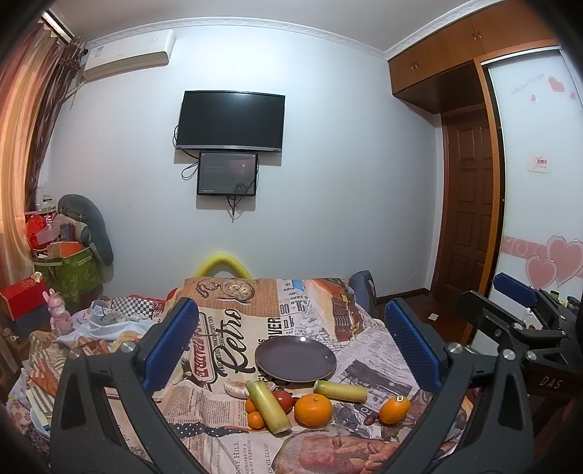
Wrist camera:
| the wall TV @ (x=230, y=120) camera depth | 1.32 metres. |
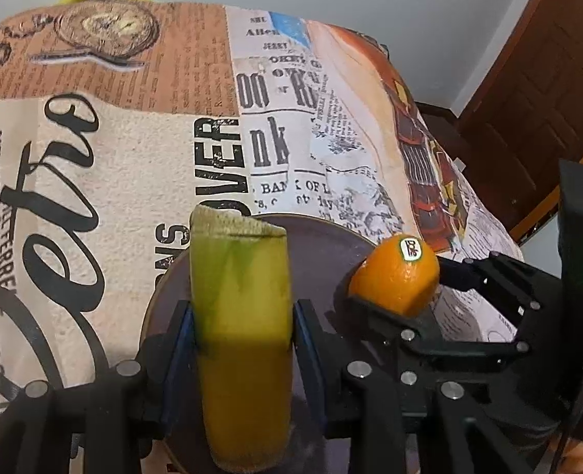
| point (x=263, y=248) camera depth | 0.11 metres. |
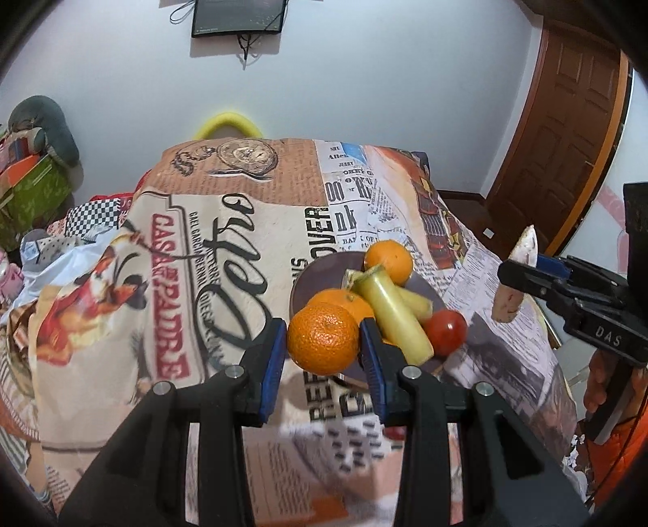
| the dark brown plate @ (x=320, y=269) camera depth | 0.30 metres. |
